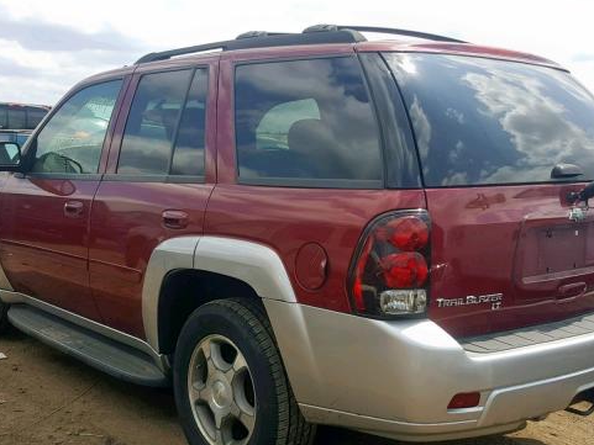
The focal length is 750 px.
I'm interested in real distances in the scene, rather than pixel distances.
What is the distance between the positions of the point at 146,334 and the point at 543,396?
1.95m

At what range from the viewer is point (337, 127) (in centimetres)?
297

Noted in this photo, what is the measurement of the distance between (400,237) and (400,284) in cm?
17

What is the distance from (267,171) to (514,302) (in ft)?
3.75

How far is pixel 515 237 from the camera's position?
2.87 meters

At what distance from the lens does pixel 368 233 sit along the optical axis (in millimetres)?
2675

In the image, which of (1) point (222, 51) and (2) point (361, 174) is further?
(1) point (222, 51)

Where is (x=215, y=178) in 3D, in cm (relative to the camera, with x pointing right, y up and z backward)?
(-37, 20, -340)

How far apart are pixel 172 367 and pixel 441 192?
1709mm

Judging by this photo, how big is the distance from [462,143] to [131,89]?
2072 millimetres

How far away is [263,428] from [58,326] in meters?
2.07

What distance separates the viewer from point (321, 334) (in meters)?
2.78

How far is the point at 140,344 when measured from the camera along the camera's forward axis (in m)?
3.86

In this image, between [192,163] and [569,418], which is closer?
[192,163]

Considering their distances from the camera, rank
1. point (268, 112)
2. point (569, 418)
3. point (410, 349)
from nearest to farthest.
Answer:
point (410, 349) → point (268, 112) → point (569, 418)

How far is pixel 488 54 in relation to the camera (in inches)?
132

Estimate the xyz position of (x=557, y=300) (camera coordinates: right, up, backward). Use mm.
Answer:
(1051, -314, -3016)

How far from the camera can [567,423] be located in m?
4.13

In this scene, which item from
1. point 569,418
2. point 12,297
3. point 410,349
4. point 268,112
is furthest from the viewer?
point 12,297

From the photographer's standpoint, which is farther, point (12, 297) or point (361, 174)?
point (12, 297)

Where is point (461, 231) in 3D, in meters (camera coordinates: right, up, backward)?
(0.60, -0.03, -2.74)

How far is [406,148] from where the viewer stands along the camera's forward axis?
2.76 metres

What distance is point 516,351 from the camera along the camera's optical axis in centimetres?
270
